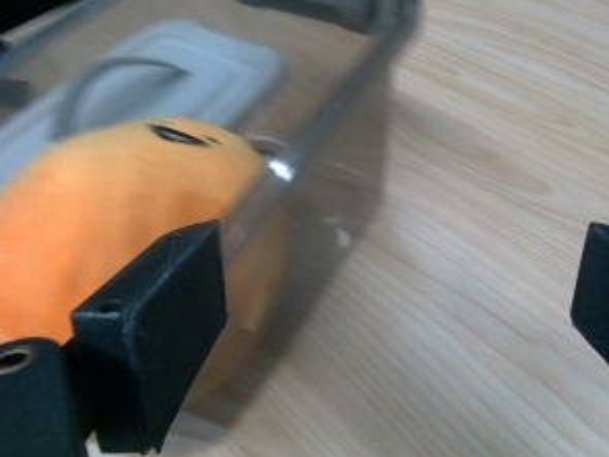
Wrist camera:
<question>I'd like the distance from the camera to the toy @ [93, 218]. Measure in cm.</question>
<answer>around 16.9 centimetres</answer>
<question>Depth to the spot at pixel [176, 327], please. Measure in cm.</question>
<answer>around 7.9 centimetres</answer>
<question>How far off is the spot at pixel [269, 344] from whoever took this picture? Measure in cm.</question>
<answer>around 25.1 centimetres</answer>
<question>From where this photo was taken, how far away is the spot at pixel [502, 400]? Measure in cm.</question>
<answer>around 21.0 centimetres</answer>
